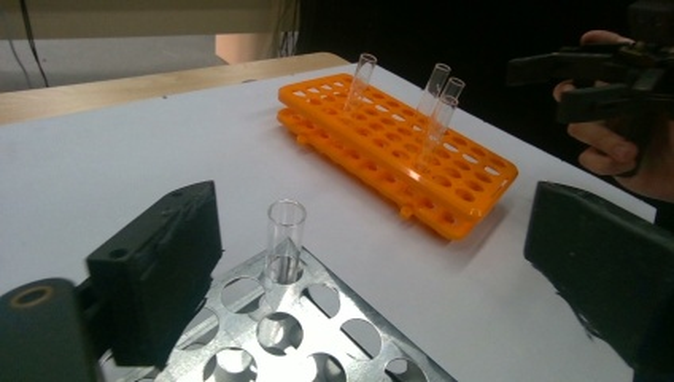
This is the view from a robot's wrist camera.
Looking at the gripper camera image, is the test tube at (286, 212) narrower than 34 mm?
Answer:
Yes
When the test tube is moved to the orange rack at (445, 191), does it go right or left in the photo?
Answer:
right
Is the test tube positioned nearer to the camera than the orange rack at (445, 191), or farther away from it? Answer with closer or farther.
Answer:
closer
